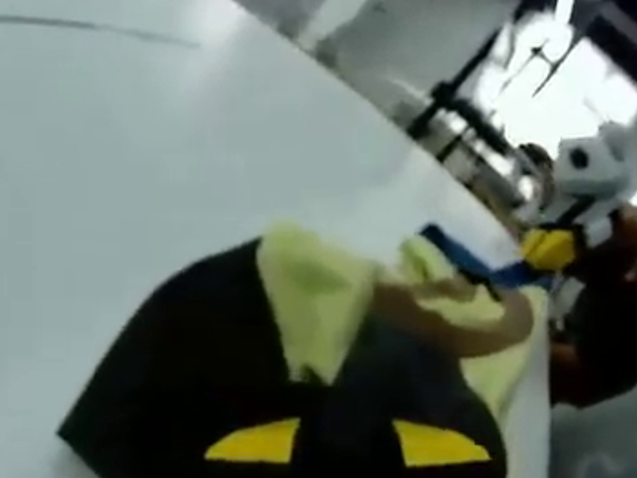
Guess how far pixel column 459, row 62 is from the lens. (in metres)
about 3.998 m
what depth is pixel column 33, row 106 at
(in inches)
about 7.1 in
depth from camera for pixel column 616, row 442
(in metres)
about 0.198 m
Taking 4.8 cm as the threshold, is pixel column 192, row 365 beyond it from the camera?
yep
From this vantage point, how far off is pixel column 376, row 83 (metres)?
about 4.420 m
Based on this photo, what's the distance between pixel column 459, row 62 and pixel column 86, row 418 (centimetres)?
about 476.0 cm
